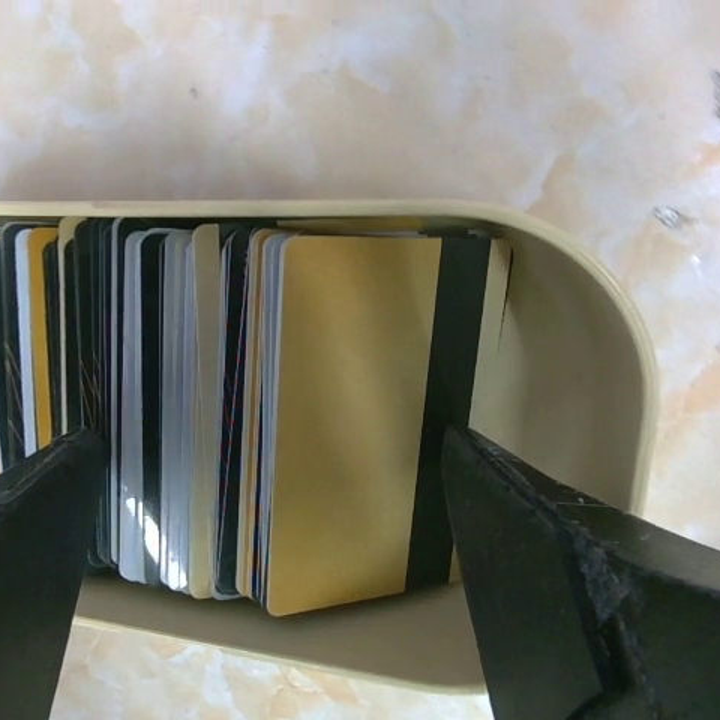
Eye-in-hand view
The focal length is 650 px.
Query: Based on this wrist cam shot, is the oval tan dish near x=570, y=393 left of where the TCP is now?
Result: no
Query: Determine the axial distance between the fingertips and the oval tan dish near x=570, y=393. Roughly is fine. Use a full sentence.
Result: Along the tool axis, the oval tan dish near x=570, y=393 sits beyond the tool tip by 0.01 m.
